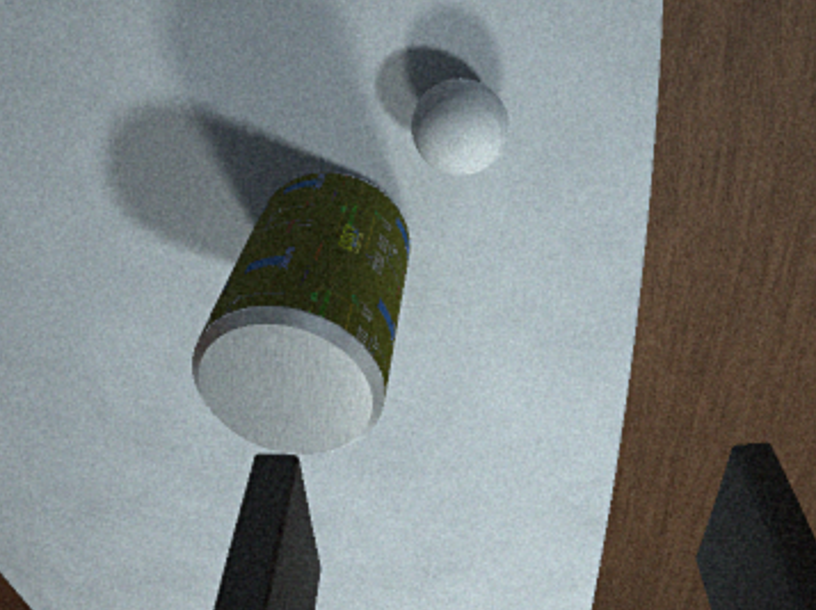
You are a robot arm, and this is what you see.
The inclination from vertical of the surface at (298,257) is 0 deg.
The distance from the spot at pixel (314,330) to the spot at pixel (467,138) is 94 mm.
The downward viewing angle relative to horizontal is 53 deg.
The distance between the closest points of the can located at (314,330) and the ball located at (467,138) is 33 mm.
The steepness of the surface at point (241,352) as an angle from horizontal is 0 deg.
